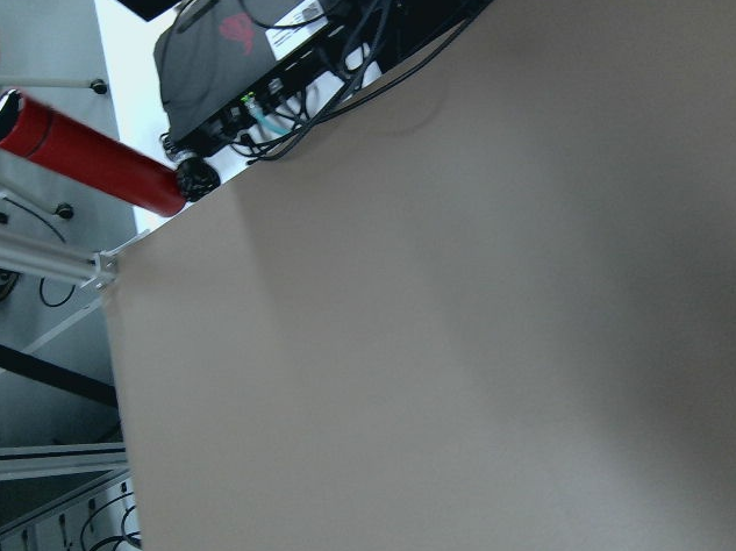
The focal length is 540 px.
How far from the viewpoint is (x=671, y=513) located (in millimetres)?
357

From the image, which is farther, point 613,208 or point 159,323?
point 159,323

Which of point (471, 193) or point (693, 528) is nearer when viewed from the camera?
point (693, 528)

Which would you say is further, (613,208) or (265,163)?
(265,163)

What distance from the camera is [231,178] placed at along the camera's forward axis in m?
0.64

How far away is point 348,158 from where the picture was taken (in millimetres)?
560

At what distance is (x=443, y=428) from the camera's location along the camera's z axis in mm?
446

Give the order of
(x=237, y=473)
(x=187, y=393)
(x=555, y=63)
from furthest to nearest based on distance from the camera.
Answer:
(x=187, y=393) → (x=237, y=473) → (x=555, y=63)

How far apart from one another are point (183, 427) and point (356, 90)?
39.2 cm

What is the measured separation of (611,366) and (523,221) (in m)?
0.14

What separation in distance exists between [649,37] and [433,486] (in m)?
0.41

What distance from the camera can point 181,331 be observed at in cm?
60.4

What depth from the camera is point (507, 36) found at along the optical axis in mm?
512

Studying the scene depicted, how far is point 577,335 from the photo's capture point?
416 mm

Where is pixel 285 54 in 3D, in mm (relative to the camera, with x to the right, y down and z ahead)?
(-81, -216, 529)

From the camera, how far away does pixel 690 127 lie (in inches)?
16.41

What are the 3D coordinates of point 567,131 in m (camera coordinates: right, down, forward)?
(0.171, -0.123, 0.463)

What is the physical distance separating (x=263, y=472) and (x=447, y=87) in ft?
1.35

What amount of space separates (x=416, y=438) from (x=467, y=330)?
3.96 inches

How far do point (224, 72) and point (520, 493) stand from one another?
1.598ft

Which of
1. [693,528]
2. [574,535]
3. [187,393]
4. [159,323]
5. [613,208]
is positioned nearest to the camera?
[693,528]

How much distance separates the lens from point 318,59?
54.4 cm

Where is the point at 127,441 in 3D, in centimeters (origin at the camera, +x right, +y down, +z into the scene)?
(-27.0, 18.6, 60.4)
